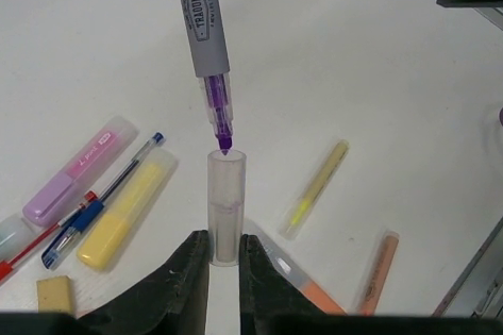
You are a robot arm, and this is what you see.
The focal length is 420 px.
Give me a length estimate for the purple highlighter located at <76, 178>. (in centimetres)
12.1 centimeters.
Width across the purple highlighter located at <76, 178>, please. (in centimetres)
2.5 centimeters.
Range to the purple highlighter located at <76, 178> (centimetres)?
34.1 centimeters.
